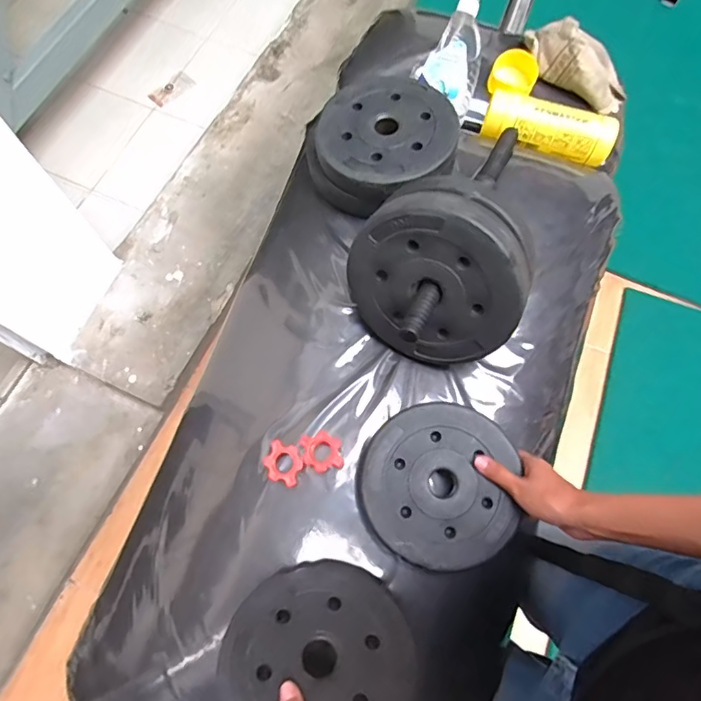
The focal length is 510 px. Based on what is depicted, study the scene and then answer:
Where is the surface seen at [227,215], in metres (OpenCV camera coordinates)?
(-0.328, -0.361, 1.358)

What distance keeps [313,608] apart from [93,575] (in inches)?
33.43

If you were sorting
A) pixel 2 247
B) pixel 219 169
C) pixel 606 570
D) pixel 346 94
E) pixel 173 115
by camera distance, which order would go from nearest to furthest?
1. pixel 606 570
2. pixel 346 94
3. pixel 2 247
4. pixel 219 169
5. pixel 173 115

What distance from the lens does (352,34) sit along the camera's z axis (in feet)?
5.238

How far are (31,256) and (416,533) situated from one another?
3.200 ft

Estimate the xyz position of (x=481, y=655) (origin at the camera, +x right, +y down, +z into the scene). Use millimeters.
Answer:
(159, 368, 616)

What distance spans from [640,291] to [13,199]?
144.9 centimetres

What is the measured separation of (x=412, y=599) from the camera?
542 millimetres

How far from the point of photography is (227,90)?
189.1 centimetres

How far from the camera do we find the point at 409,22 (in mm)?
978

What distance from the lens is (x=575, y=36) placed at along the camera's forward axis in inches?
28.51

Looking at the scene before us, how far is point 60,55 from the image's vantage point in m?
1.762

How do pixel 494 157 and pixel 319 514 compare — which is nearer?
pixel 319 514

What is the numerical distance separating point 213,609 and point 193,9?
7.621ft

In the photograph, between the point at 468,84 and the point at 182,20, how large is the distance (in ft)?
6.096

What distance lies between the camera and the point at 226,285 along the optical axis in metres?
1.276

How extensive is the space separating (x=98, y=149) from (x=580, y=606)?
1949 millimetres

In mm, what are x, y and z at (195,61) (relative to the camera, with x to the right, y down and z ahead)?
(-564, -1054, 1859)

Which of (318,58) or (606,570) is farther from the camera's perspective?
(318,58)

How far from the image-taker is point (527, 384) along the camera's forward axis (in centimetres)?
61.8

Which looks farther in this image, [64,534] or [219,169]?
[219,169]

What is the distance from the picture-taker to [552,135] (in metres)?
0.712

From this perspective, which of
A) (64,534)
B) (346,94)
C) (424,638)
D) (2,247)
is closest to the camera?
(424,638)
